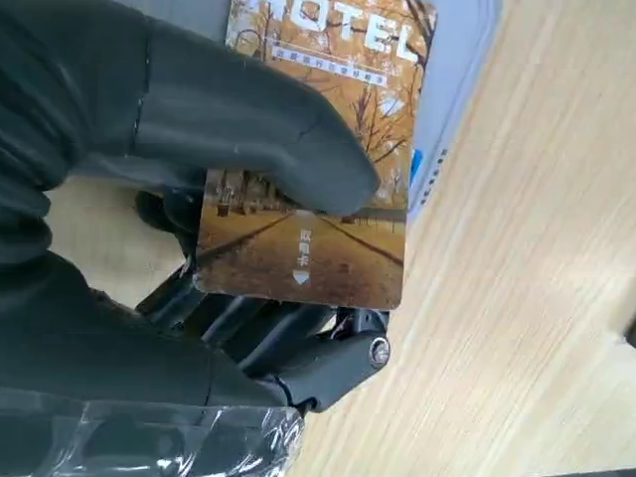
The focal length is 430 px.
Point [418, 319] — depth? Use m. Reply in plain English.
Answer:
Roughly 0.198 m.
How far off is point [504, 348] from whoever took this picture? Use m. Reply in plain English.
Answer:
About 0.223 m from the camera.
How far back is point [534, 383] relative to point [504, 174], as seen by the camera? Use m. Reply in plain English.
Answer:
0.069 m behind.
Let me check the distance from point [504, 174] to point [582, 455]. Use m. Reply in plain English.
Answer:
Close to 0.251 m.
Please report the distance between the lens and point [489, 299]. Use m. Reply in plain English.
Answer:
Looks like 0.205 m.
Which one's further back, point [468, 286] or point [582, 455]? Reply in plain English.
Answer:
The more distant is point [582, 455].
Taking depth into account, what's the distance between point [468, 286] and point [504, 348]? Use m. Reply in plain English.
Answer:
0.053 m
